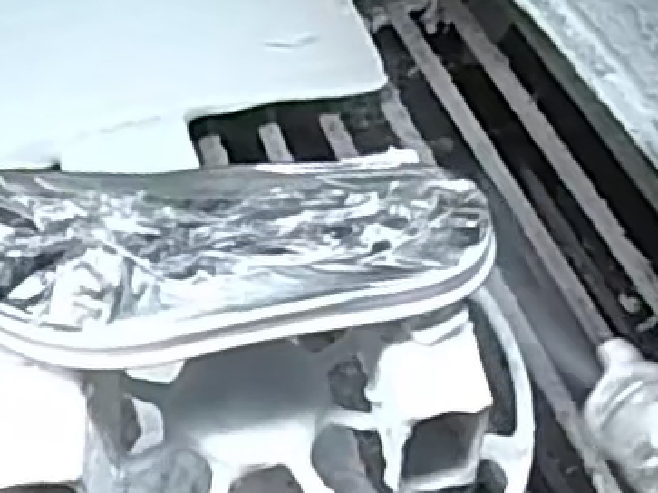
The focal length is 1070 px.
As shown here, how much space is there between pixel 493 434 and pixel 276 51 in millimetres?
648

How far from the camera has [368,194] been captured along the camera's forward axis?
0.47 m

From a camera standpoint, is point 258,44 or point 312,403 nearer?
point 312,403

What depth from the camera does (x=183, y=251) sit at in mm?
448

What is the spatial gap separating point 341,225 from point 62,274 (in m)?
0.12

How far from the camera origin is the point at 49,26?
1105 mm

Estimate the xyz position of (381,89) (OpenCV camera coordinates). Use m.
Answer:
(0.055, -0.163, 1.116)

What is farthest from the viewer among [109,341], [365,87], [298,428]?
[365,87]

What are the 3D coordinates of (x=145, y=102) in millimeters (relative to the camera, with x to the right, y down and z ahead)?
(-176, -139, 1042)

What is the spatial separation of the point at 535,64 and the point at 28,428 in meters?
0.86

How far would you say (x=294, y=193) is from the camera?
1.523 ft

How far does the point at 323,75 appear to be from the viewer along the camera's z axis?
1.08 m

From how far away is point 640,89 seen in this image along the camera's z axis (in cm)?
84.7

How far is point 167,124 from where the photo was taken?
1012mm

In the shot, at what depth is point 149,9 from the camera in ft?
3.62

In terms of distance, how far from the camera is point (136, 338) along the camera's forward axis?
42.7 cm

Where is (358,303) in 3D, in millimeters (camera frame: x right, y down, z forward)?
(12, 23, 433)

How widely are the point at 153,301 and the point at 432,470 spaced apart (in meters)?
0.17

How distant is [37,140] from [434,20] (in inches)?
19.84

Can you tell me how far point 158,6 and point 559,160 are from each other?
44.0 centimetres

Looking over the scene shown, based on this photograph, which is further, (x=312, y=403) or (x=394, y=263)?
(x=312, y=403)

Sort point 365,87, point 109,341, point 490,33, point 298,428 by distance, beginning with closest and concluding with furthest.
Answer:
1. point 109,341
2. point 298,428
3. point 365,87
4. point 490,33

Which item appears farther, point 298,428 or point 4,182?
point 298,428
